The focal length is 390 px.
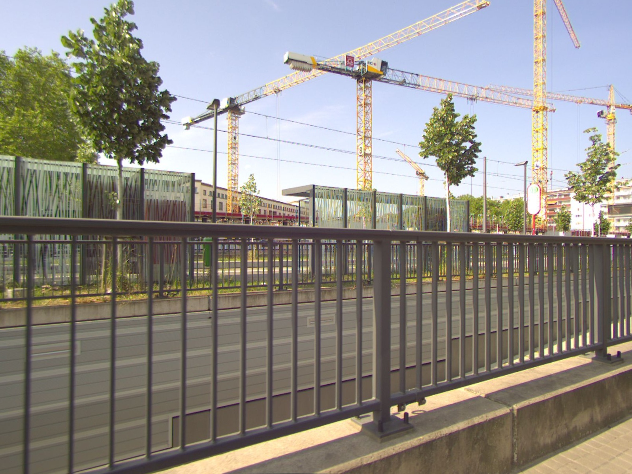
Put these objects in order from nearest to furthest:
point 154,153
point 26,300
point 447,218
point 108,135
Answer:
point 26,300 → point 108,135 → point 154,153 → point 447,218

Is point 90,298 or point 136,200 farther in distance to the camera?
point 136,200

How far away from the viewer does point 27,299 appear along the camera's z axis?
20.8ft

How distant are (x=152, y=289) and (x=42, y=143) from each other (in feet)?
115

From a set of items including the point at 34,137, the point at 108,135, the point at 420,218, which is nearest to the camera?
the point at 108,135

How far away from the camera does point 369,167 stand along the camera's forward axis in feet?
200

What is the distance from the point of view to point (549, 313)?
293 centimetres

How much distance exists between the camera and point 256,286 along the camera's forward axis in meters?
9.21

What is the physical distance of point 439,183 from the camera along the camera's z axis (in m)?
13.2

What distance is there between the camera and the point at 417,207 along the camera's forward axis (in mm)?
14292

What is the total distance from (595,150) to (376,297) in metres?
15.6

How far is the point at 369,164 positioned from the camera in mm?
61056

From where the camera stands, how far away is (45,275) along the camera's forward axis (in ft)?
25.9

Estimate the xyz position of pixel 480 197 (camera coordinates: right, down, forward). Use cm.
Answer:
(1643, -381, 3985)

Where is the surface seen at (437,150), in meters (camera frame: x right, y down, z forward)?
(3.89, -2.65, 12.68)

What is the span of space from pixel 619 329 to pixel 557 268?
1.19 metres

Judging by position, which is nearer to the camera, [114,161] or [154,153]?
[114,161]

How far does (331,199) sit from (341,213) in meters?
0.55

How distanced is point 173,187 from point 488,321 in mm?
9763

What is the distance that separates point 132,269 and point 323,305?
455cm

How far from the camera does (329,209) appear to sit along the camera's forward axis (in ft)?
39.4

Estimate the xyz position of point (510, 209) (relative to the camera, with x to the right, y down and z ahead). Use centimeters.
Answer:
(2069, -275, 4254)

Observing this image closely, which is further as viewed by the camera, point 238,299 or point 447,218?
point 447,218
